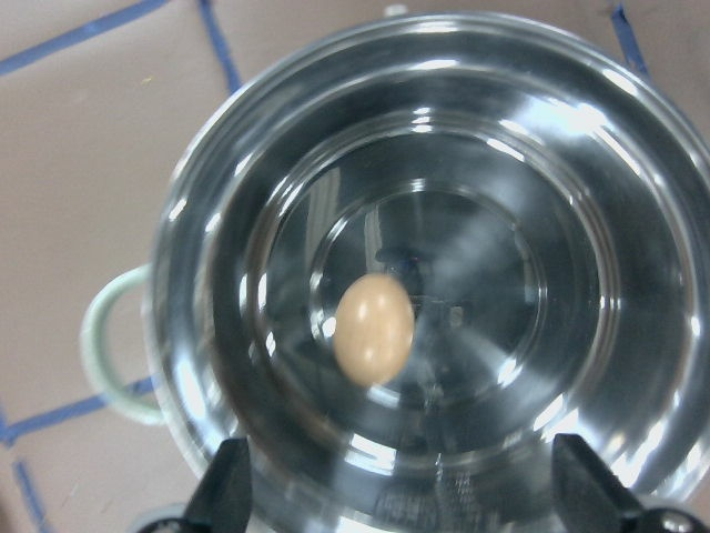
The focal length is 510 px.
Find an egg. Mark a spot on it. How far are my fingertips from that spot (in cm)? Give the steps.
Where the fingertips would meet: pixel (397, 452), depth ≈ 16.0 cm
Egg: pixel (366, 355), depth ≈ 28.3 cm
Ahead = object depth - fingertip depth = 28.3 - 16.0 = 12.3 cm
Right of the fingertips ≈ -0.8 cm
Down from the fingertips ≈ -0.9 cm
Total distance = √(ahead² + right² + down²) = √(12.3² + (-0.8)² + (-0.9)²) = 12.4 cm
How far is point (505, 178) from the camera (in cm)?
28.4
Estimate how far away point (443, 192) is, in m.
0.29
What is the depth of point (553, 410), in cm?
27.7
